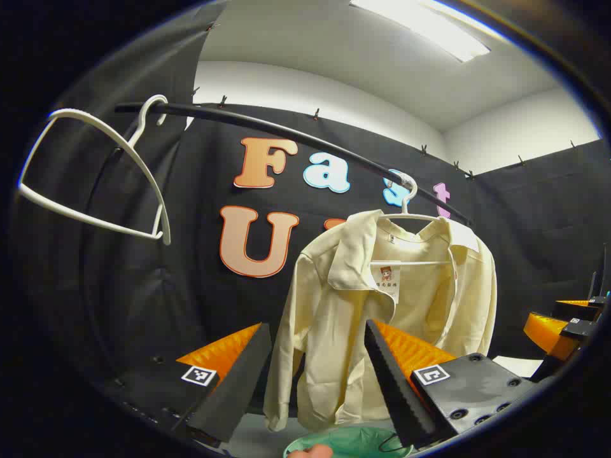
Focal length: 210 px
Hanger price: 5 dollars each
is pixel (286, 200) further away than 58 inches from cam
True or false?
false
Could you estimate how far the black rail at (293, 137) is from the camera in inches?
~10.6 inches
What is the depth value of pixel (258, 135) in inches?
~36.2 inches
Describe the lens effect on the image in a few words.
Fisheye distortion with dark, rounded edges.
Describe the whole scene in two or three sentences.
A black rail runs across a space lined with black fabric, holding a cream long-sleeved jacket and an empty white hanger. Large colourful letters decorate the backdrop, and a ceiling light shines above. Orange and black gripper fingers with square printed markers reach in from the bottom, near some green material.
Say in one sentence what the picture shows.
A wide-angle view past a gripper's orange and black fingers shows a cream jacket and an empty white hanger on a black rail, with colourful letters on a black backdrop.
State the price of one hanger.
5 dollars
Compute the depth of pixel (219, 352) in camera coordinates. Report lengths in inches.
~3.6 inches
